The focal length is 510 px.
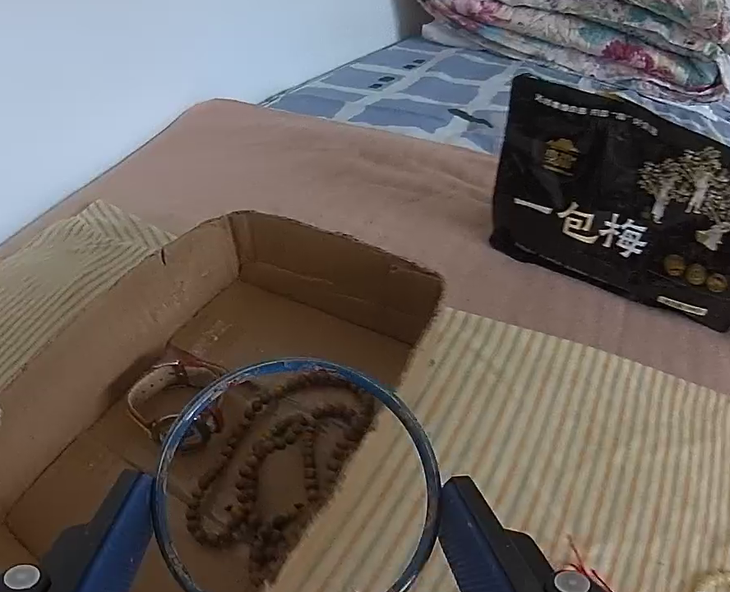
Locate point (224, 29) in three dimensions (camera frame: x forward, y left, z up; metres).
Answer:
(0.629, 0.185, 0.385)

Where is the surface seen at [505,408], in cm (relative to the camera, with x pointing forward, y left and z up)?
(29.4, -8.7, -6.6)

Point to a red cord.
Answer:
[597,578]

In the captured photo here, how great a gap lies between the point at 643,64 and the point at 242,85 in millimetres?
812

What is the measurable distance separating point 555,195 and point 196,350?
0.945 ft

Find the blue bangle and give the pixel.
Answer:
(296, 502)

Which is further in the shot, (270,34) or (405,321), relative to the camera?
(270,34)

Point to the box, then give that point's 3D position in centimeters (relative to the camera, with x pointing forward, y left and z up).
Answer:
[90,351], at (26.4, 15.9, -3.0)

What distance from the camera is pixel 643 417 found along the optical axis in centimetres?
28.7

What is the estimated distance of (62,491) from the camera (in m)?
0.230

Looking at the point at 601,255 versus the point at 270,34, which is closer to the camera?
the point at 601,255

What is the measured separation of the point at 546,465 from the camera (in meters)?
0.263

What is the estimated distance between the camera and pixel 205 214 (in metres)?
0.448

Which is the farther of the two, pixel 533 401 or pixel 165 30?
pixel 165 30

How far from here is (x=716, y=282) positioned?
328 millimetres

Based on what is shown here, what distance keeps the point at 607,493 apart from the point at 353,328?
192 mm

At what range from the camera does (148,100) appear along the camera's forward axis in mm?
562

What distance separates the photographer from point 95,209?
1.469 feet

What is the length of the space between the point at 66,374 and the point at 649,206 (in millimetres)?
418

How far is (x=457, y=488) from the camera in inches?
4.23
